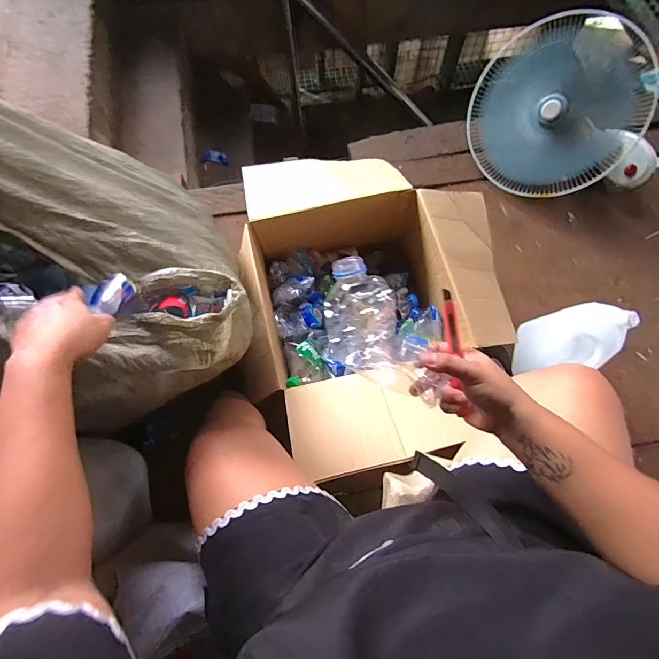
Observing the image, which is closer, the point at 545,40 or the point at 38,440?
the point at 38,440

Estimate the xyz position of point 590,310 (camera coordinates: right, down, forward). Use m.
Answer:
(0.580, -0.043, 0.862)

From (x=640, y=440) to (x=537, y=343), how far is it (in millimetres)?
432

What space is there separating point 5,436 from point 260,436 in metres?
0.33

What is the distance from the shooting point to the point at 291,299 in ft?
3.01

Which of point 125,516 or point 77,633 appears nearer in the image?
point 77,633

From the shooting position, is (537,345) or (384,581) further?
(537,345)

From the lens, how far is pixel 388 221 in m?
0.94

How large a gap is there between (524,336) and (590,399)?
493 mm

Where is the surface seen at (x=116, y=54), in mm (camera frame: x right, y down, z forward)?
(-819, -1058, 1461)

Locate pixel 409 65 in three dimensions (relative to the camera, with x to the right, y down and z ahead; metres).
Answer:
(0.463, -1.542, 2.244)

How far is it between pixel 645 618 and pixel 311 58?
7.927ft

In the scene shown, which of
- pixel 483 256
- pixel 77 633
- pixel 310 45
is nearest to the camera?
pixel 77 633

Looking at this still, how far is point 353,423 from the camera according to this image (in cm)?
69.9

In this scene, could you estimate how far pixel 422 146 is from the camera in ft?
3.98

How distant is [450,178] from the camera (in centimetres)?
120.7

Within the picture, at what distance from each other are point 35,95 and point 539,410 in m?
1.65

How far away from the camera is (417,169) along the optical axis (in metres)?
1.22

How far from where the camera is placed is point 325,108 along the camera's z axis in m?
2.27

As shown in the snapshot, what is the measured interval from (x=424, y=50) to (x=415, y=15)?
218mm

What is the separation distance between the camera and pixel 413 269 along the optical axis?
1020mm

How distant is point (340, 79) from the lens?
2.19m

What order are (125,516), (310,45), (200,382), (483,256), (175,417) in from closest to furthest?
(200,382) < (125,516) < (483,256) < (175,417) < (310,45)
